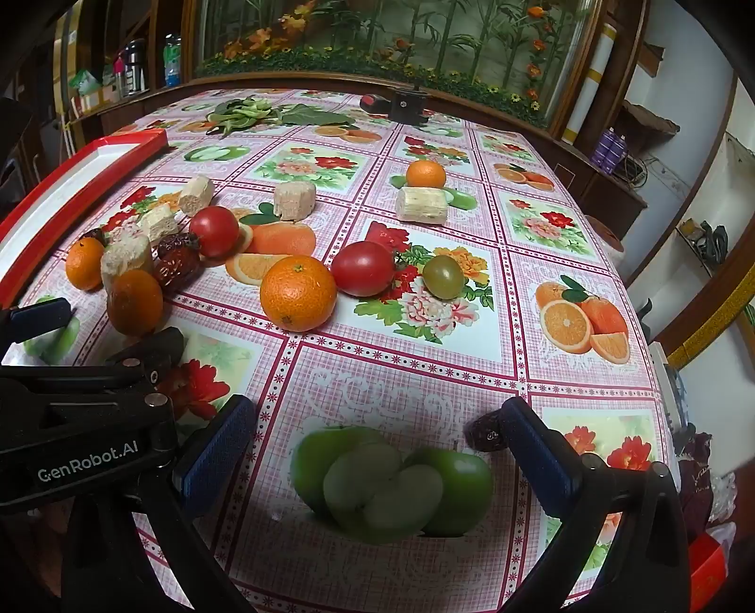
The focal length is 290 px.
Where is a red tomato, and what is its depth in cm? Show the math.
Position in the image: (363, 269)
Edge pixels: (353, 243), (376, 295)
Size in the image = sqrt((376 - 353)^2 + (295 - 243)^2) = 57 px
Actual size ≈ 3.0 cm
Distance = focal length * actual size / size in the image = 290 * 3.0 / 57 = 15.3 cm
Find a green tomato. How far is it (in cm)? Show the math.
Position in the image: (443, 276)
Edge pixels: (433, 256), (455, 298)
Size in the image = sqrt((455 - 433)^2 + (298 - 256)^2) = 47 px
Actual size ≈ 2.7 cm
Distance = focal length * actual size / size in the image = 290 * 2.7 / 47 = 16.7 cm
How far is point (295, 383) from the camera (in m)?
0.124
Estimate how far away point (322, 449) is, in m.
0.108
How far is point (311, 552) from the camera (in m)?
0.080
